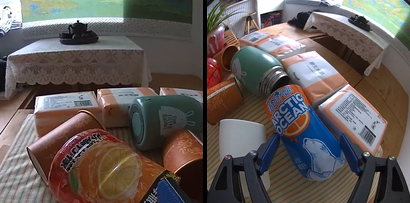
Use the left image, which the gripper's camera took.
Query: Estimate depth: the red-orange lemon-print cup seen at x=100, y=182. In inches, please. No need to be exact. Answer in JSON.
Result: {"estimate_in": 5}
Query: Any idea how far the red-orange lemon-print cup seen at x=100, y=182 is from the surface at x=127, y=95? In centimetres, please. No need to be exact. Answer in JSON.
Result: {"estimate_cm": 24}
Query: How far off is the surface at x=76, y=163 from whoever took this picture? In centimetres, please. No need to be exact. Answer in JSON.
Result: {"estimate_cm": 15}
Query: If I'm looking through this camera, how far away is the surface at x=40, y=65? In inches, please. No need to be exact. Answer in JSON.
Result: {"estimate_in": 39}
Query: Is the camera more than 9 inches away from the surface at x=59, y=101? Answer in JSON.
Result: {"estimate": true}
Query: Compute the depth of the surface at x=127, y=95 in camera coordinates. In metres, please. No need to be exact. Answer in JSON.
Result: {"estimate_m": 0.36}
